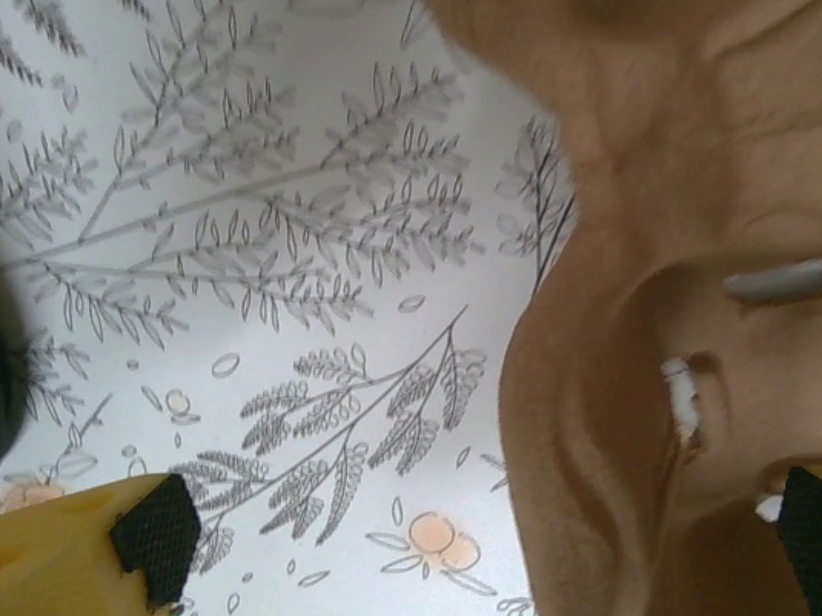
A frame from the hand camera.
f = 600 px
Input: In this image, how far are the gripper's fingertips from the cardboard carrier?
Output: 71 millimeters
